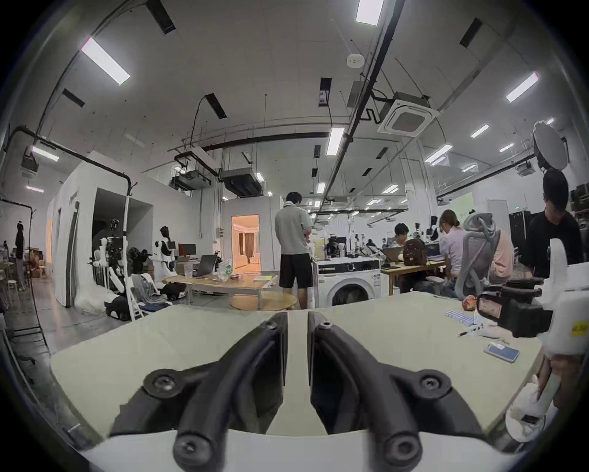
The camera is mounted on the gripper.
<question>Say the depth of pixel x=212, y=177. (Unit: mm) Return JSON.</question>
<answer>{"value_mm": 5860}</answer>
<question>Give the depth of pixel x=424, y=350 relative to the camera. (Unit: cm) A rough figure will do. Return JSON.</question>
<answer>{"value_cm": 43}</answer>
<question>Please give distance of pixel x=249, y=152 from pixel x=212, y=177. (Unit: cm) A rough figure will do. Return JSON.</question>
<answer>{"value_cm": 195}</answer>
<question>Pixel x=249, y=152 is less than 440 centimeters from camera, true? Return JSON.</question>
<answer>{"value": false}</answer>
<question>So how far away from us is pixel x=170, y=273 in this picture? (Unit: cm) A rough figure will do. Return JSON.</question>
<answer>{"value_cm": 299}</answer>
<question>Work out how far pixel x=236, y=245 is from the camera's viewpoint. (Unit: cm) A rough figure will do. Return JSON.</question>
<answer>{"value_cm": 651}</answer>
